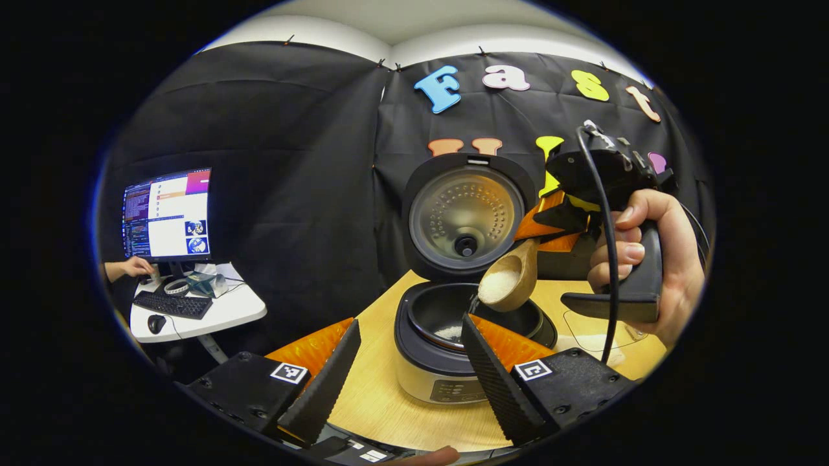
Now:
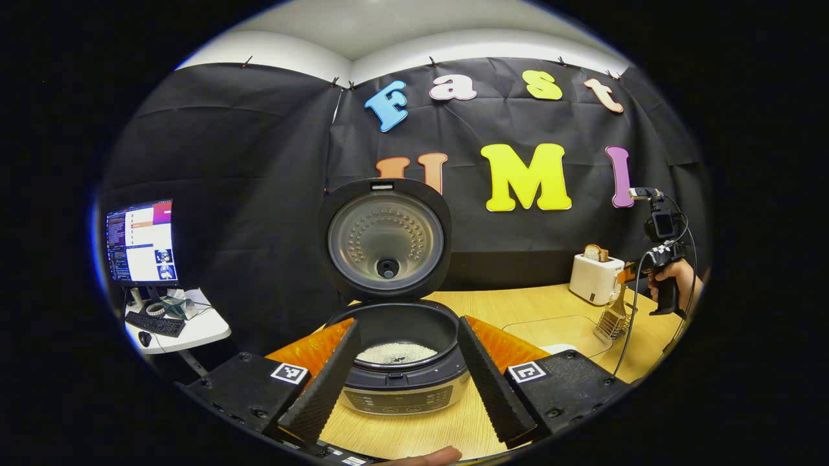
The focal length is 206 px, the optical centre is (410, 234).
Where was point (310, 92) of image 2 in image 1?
[357, 71]
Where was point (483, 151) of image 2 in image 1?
[538, 142]
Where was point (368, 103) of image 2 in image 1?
[418, 85]
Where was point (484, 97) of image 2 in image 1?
[537, 90]
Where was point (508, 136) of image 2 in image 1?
[562, 130]
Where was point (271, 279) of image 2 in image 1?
[310, 256]
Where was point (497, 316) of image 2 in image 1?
[545, 304]
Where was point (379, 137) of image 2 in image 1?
[430, 118]
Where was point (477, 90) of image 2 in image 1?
[530, 82]
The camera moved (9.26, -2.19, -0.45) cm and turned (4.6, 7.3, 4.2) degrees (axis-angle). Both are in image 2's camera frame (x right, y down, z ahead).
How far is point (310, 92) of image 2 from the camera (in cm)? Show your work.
In image 1: (357, 71)
Lens distortion: too large to triangulate
Depth by eye ≈ 72.3 cm
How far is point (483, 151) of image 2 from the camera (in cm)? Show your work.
In image 1: (538, 142)
Lens distortion: too large to triangulate
Depth by eye ≈ 64.5 cm
